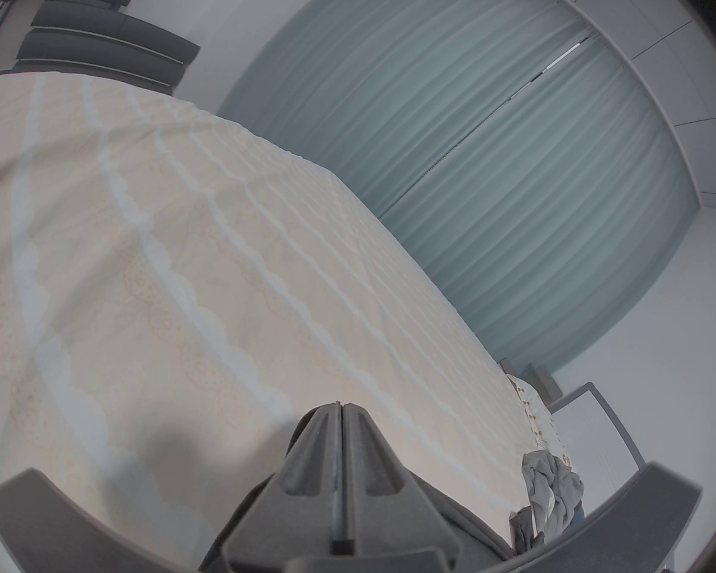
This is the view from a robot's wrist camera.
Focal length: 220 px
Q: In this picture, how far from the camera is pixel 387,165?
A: 129.7 centimeters.
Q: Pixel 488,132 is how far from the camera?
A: 108.5 centimeters.
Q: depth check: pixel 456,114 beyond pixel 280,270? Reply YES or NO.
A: YES.
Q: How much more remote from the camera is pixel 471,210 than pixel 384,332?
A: 97.3 centimeters.
